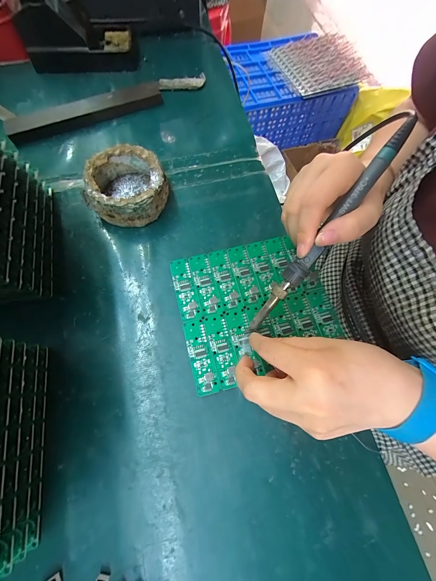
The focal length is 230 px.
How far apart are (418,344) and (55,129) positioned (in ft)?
1.562

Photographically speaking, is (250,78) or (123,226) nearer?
(123,226)

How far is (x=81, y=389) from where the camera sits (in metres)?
0.214

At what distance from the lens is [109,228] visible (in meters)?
0.274

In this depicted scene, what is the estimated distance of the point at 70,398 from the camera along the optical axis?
8.30 inches

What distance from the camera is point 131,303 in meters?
0.244

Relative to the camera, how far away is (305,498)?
0.623ft

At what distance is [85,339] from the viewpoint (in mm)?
230

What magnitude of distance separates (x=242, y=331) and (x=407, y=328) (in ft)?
0.443

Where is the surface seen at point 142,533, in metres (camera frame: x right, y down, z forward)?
(-0.059, 0.190, 0.181)

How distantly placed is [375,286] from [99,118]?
40.8 cm

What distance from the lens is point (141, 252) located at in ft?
0.868

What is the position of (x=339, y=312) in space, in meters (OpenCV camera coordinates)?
(0.166, 0.031, 0.316)

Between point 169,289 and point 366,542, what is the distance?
0.271 meters

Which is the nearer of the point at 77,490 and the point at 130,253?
the point at 77,490

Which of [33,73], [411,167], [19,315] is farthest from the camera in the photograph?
[33,73]

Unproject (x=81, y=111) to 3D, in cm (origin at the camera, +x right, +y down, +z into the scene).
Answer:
(-18.6, -24.4, 31.4)

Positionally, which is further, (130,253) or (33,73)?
(33,73)

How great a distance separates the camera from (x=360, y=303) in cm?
29.5

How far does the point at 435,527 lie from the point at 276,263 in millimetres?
1096

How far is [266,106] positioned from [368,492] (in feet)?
3.441

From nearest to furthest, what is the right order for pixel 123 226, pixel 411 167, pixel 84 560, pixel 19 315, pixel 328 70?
pixel 84 560
pixel 411 167
pixel 19 315
pixel 123 226
pixel 328 70

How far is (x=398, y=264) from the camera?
0.189m
